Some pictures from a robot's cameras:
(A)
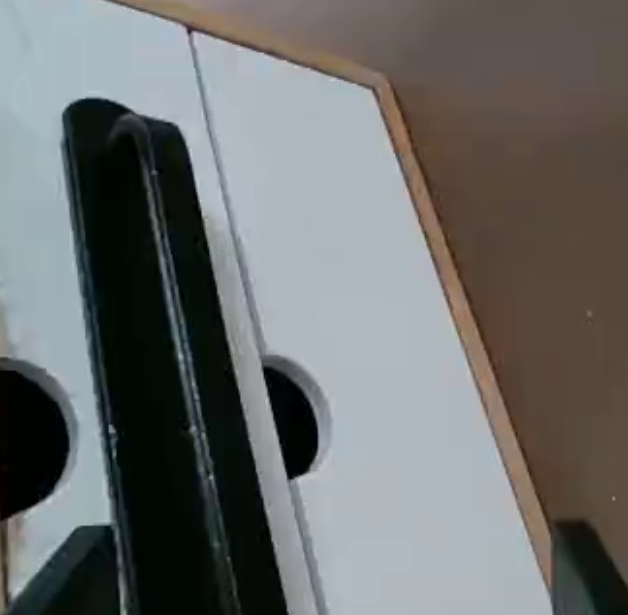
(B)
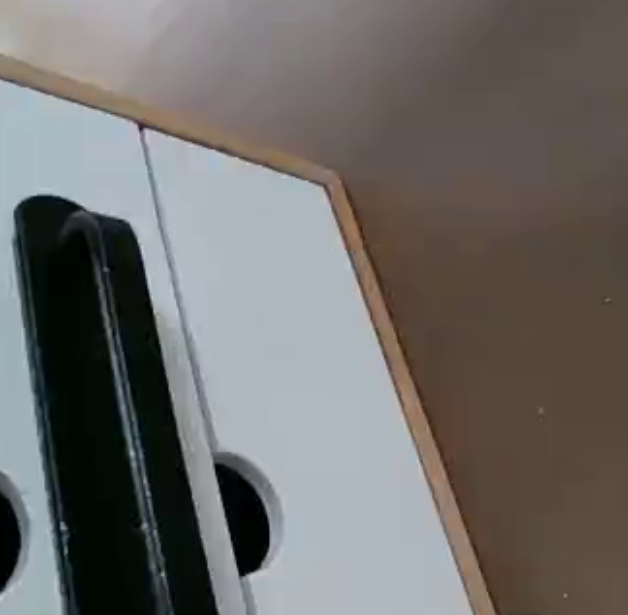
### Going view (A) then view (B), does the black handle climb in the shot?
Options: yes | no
no

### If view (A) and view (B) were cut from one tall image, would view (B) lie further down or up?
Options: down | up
up

